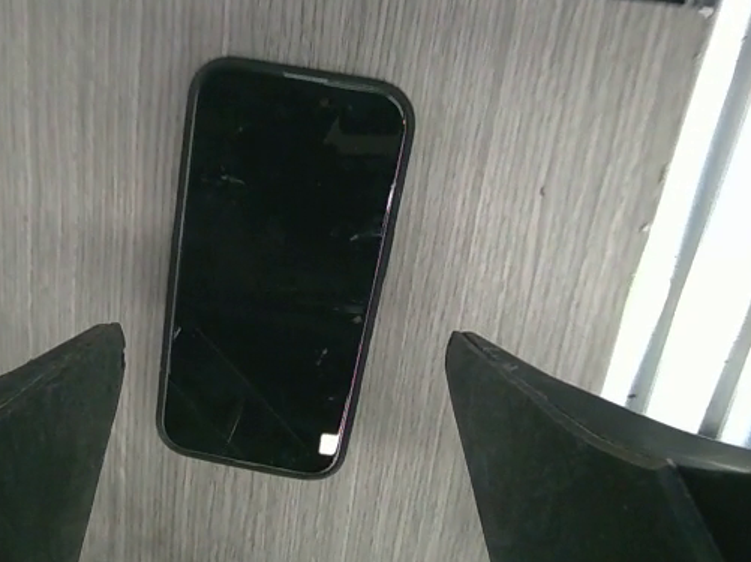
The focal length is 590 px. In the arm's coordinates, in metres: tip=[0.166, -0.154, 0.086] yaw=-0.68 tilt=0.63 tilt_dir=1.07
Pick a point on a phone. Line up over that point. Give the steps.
Phone: pixel (284, 264)
Going straight down, the gripper lands at: (308, 279)
Gap right in the picture ~ -0.008 m
Gap up in the picture ~ 0.005 m
Picture right, in the arm's axes = (cos(yaw), sin(yaw)) = (cos(-0.68), sin(-0.68)) = (0.778, -0.629)
Picture up, in the arm's axes = (-sin(yaw), cos(yaw)) = (0.629, 0.778)
Move = gap right * picture right + gap up * picture up = -0.008 * (0.778, -0.629) + 0.005 * (0.629, 0.778) = (-0.003, 0.009) m
Target = tip + move = (0.166, -0.154) + (-0.003, 0.009) = (0.163, -0.145) m
Length of the move = sqrt((-0.003)**2 + 0.009**2) = 0.009 m
Lined up before moving (within 0.02 m)? 0.009 < 0.02, so yes
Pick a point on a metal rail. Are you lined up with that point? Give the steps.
Metal rail: pixel (696, 216)
Going straight down, the gripper lands at: (308, 279)
Gap right in the picture ~ 0.134 m
Gap up in the picture ~ 0.025 m
Picture right, in the arm's axes = (cos(yaw), sin(yaw)) = (cos(-0.68), sin(-0.68)) = (0.778, -0.629)
Picture up, in the arm's axes = (-sin(yaw), cos(yaw)) = (0.629, 0.778)
Move = gap right * picture right + gap up * picture up = 0.134 * (0.778, -0.629) + 0.025 * (0.629, 0.778) = (0.120, -0.065) m
Target = tip + move = (0.166, -0.154) + (0.120, -0.065) = (0.286, -0.219) m
Length of the move = sqrt(0.120**2 + (-0.065)**2) = 0.136 m
Lined up (within 0.02 m)? 0.136 >= 0.02, so no
